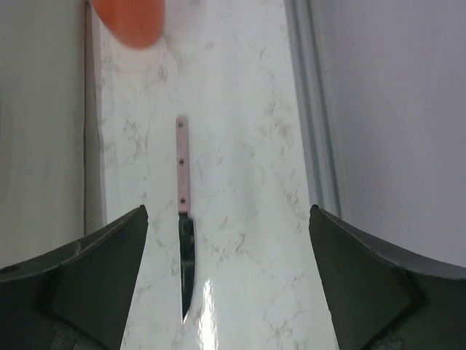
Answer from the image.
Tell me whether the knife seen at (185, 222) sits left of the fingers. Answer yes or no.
yes

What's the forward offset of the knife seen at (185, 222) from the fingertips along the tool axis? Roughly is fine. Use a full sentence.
Depth-wise, along the approach, the knife seen at (185, 222) lies in front of the fingers by 9 cm.

